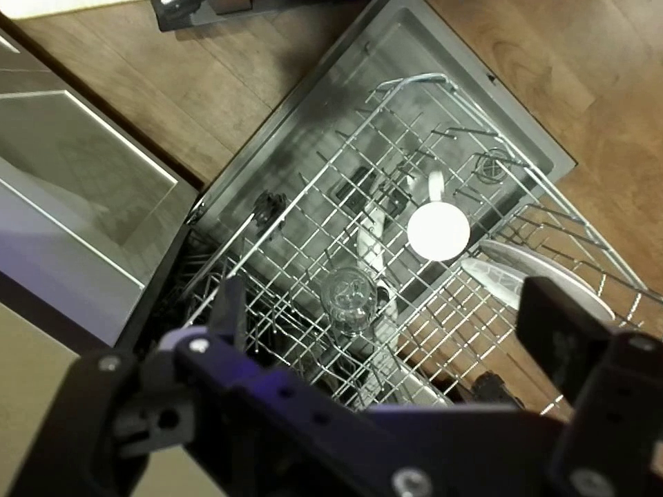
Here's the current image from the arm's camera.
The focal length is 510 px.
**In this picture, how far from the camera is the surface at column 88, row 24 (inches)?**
approximately 47.7 inches

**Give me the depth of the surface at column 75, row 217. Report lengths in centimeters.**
approximately 68.5 centimeters

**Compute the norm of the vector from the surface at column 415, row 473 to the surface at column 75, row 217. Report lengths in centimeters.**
approximately 72.0 centimeters

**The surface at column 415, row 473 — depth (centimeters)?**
approximately 7.2 centimeters

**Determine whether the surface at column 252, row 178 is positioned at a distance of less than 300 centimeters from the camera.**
yep

